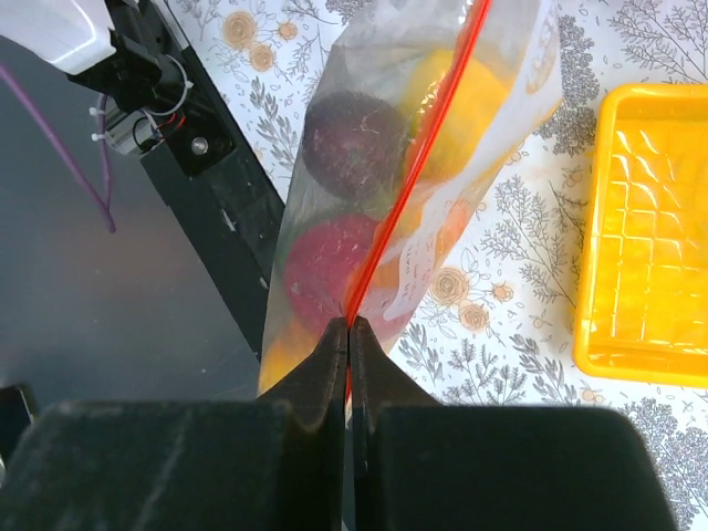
I want to know how far the spot at pixel <689, 441> is from the zip-top bag at <372, 216>. (in centimetres) Return JSON.
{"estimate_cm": 46.8}
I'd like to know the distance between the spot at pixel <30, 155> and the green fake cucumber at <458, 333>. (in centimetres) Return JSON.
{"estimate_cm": null}
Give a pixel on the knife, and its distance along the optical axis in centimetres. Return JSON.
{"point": null, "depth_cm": null}
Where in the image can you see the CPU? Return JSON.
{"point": null}
